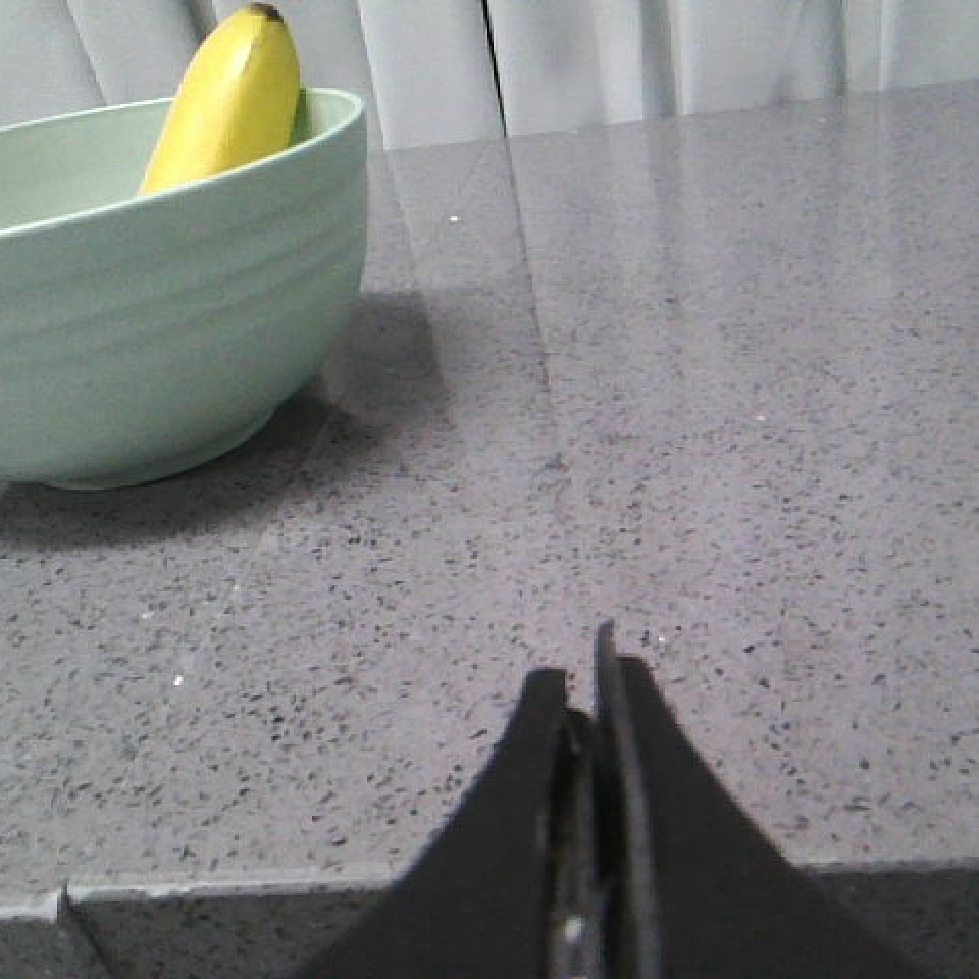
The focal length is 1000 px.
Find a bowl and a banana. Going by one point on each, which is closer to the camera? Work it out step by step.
Bowl: pixel (117, 335), depth ≈ 26.2 cm
Banana: pixel (231, 117), depth ≈ 35.3 cm
Compare the depths: 26.2 < 35.3
Answer: bowl
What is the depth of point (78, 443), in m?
0.284
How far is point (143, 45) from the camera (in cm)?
71.4
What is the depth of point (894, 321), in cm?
36.7
